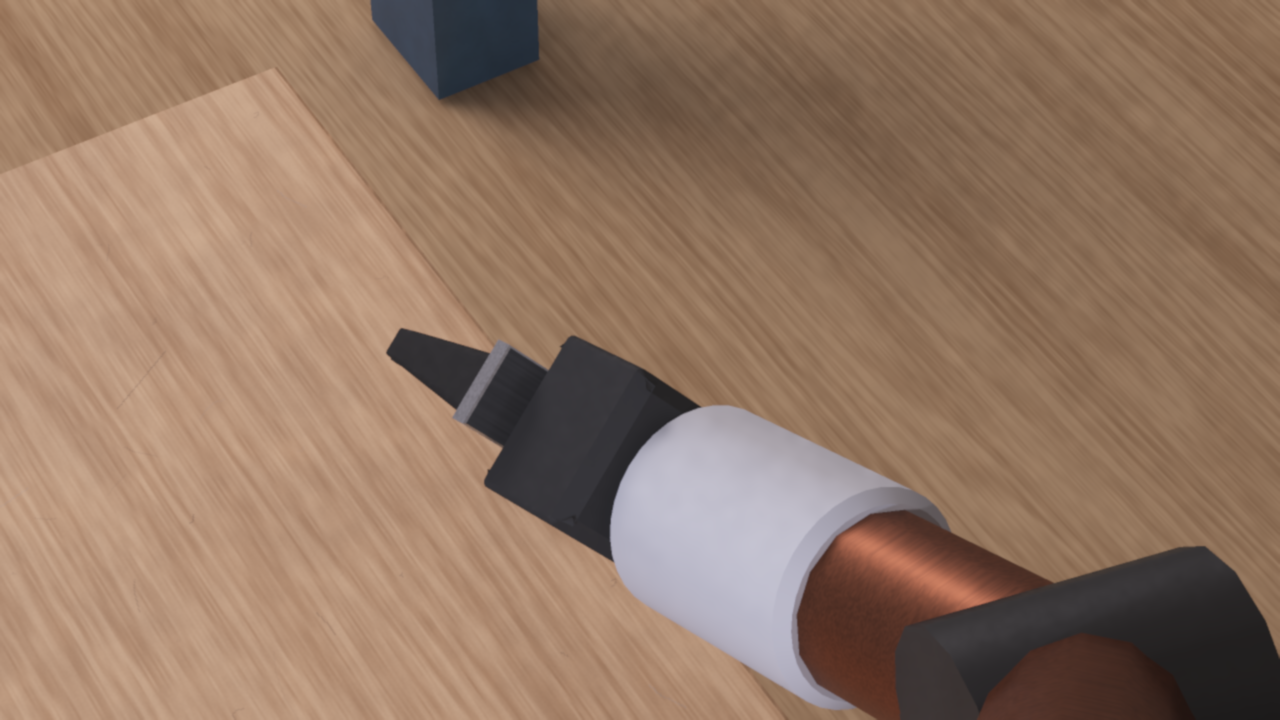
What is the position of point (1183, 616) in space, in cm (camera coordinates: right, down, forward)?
(10.7, 5.1, 55.9)

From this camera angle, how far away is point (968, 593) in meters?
0.59

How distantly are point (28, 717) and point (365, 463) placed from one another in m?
0.15

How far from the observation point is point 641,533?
25.91 inches

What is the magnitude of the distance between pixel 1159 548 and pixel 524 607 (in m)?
1.07

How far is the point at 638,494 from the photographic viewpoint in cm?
66.1

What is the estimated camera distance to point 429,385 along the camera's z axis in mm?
734

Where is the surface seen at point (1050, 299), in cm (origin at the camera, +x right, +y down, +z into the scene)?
(30.9, -4.6, 213.7)

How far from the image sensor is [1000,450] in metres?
2.04

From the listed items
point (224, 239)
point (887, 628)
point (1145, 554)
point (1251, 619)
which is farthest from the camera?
point (1145, 554)

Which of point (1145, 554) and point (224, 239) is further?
point (1145, 554)

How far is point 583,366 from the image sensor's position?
2.242 feet

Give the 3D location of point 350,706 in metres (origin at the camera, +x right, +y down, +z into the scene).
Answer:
(-0.098, 0.117, 0.958)

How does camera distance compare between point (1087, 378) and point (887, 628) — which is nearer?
point (887, 628)

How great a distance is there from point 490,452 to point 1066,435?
107.5 cm

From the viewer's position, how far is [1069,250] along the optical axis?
2171 millimetres

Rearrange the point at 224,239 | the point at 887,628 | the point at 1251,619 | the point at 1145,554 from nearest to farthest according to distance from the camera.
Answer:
the point at 1251,619 < the point at 887,628 < the point at 224,239 < the point at 1145,554

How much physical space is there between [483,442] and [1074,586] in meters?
0.49

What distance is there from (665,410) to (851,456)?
1.37 meters

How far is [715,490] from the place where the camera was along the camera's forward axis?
64.3cm

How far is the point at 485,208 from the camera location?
2.20m

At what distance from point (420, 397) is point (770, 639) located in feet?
1.47

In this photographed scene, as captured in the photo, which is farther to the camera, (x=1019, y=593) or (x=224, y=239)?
(x=224, y=239)
